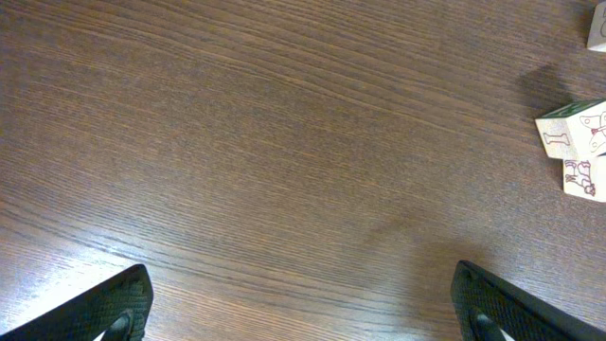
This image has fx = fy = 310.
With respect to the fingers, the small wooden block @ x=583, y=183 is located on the right.
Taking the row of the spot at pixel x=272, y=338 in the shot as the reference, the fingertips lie above it.
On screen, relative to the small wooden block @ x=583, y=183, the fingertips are lower.
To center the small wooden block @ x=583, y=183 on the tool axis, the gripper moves 0.191 m right and 0.026 m down.
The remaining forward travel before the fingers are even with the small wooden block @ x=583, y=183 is 0.113 m.
